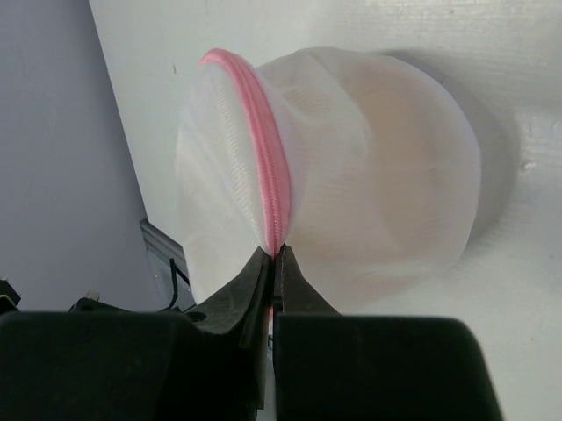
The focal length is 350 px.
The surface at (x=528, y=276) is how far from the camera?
Approx. 0.222 metres.
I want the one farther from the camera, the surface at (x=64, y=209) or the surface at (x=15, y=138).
The surface at (x=64, y=209).
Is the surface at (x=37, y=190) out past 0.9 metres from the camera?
No.
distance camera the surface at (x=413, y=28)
Approx. 0.213 metres.
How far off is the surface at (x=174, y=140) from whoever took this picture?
Approx. 0.492 metres.
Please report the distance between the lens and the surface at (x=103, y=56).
Approx. 0.586 metres.
